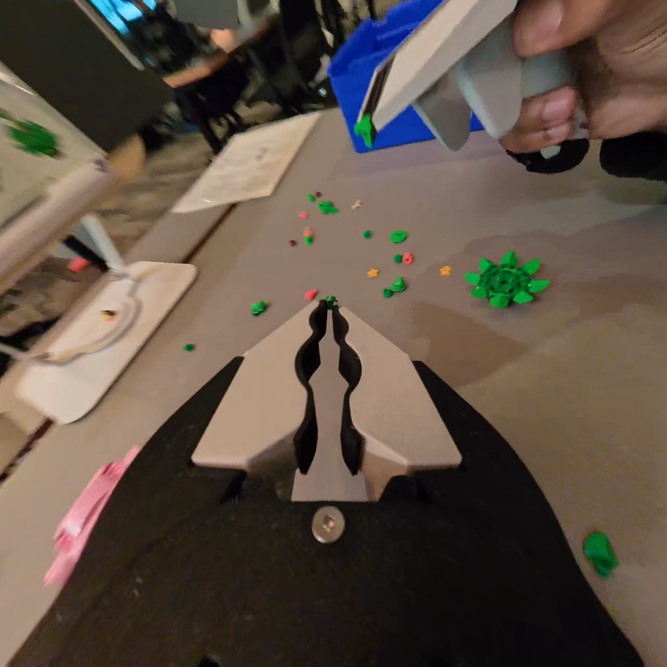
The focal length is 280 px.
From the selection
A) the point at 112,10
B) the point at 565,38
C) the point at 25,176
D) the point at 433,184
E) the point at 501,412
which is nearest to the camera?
the point at 565,38

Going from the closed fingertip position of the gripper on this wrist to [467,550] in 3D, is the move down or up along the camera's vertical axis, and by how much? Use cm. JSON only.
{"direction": "down", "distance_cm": 5.1}

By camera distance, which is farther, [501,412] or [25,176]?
[25,176]

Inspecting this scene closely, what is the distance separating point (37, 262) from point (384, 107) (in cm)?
29.6

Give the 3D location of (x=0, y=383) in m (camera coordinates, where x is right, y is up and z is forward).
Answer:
(-0.444, -0.067, 0.373)

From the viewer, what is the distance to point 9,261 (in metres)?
0.212

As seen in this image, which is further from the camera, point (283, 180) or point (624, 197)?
point (283, 180)

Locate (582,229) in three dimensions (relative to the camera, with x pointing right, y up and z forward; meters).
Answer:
(0.199, 0.084, 0.225)

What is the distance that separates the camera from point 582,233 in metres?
0.222

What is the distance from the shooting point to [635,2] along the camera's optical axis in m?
0.115

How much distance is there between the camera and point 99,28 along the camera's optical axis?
0.271 meters

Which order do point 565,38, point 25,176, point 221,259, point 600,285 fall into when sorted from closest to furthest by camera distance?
point 565,38
point 600,285
point 25,176
point 221,259

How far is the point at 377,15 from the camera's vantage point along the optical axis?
381.6 centimetres

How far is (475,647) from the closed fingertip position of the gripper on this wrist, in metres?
0.129

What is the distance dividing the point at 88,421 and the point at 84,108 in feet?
0.971

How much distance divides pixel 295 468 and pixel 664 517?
17.4 cm

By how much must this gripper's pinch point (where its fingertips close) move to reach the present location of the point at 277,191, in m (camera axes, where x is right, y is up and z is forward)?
(-0.086, 0.204, 0.278)

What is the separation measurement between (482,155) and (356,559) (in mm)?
401

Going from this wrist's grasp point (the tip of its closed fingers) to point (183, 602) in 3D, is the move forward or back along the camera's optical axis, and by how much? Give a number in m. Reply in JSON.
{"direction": "back", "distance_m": 0.111}

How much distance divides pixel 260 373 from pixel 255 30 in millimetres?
2487

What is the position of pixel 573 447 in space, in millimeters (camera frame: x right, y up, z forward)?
(129, -61, 150)

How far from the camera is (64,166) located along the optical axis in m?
0.242

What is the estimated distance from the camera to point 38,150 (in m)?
0.232

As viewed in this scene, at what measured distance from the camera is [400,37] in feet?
1.411

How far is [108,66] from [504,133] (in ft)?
1.215

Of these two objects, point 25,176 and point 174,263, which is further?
point 174,263

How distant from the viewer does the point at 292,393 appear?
0.082m
